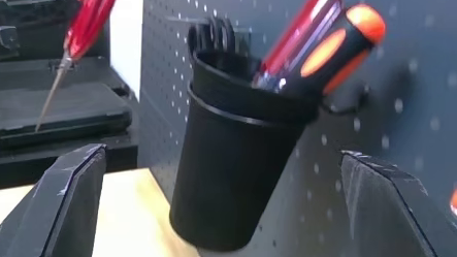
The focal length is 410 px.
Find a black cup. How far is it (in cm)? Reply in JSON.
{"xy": [234, 155], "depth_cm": 23.7}
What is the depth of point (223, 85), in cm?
22.3
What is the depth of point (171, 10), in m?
0.537
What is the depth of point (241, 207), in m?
0.256
